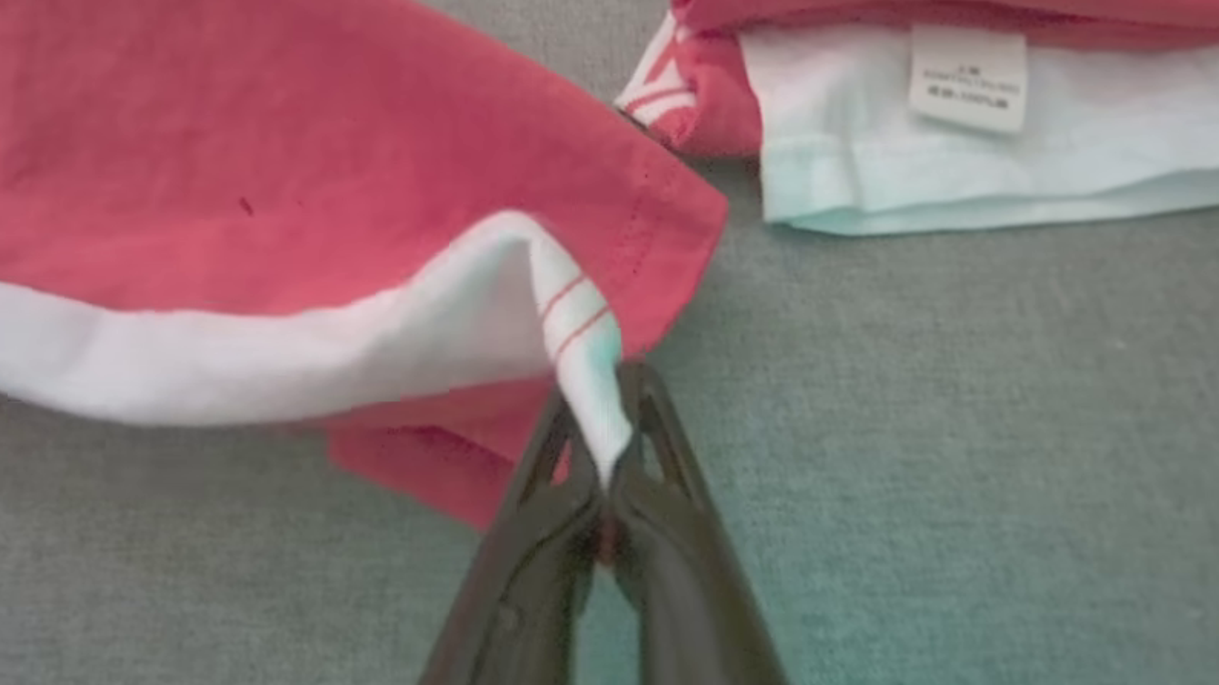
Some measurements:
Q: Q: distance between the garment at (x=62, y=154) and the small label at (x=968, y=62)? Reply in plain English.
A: I get 19.4 centimetres.
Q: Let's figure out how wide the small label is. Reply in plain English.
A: Maybe 2.6 centimetres.
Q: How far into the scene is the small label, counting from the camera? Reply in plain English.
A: Maybe 17.3 centimetres.
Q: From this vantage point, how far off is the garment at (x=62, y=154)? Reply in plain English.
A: It's about 14.5 centimetres away.
